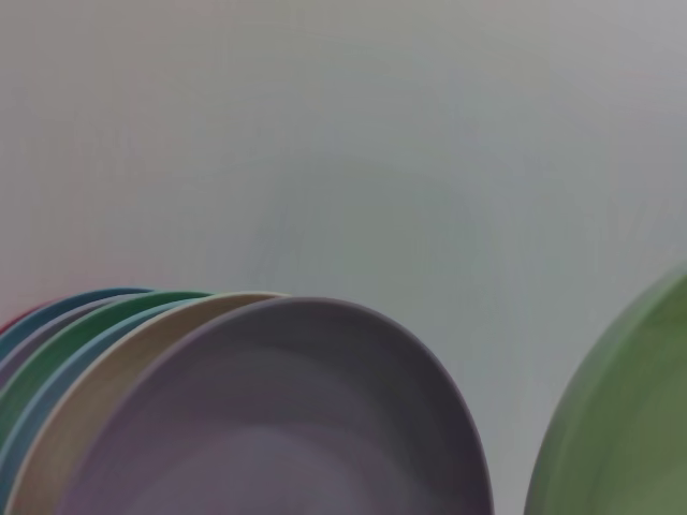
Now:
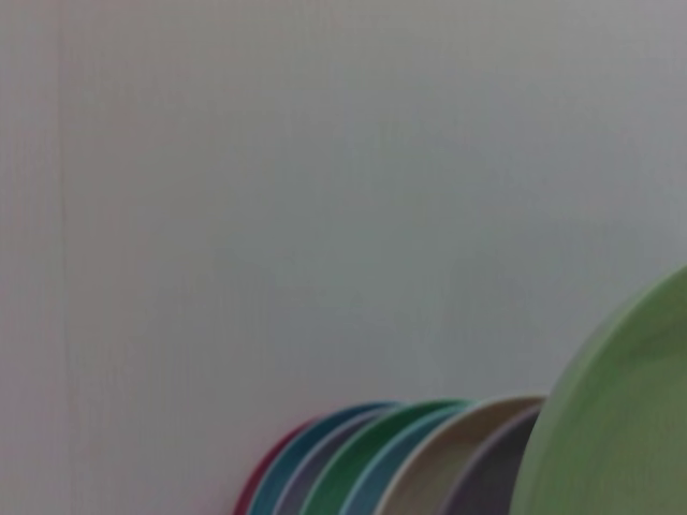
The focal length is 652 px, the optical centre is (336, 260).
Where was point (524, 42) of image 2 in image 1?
out of view
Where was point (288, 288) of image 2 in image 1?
[81, 154]
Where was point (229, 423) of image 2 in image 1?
out of view
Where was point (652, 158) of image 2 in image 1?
[482, 126]
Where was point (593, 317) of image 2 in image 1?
[387, 262]
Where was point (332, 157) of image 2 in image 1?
[167, 26]
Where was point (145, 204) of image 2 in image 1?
out of view
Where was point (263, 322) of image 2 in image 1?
[42, 183]
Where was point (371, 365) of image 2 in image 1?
[156, 258]
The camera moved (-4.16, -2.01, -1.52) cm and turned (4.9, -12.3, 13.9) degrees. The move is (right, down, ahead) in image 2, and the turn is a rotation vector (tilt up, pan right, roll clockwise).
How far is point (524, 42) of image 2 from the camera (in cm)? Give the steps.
Same point in image 1: out of view, so can't triangulate
Estimated depth: about 48.4 cm
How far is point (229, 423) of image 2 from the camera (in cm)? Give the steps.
Same point in image 1: out of view, so can't triangulate
Estimated depth: about 43.4 cm
